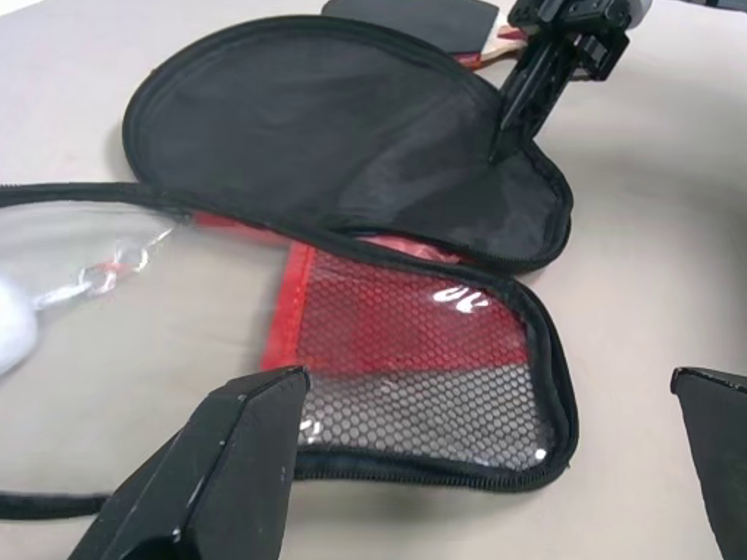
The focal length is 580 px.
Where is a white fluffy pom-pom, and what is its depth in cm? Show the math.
Location: (6, 319)
Edges: (6, 281), (6, 371)
Span in pixels = 371 - 281 = 90 px
Real span ~ 3.5 cm
Depth = focal length * real span / span in pixels = 580 * 3.5 / 90 = 22.6 cm
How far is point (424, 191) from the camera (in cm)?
30.8
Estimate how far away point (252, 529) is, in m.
0.073
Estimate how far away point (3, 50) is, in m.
0.384
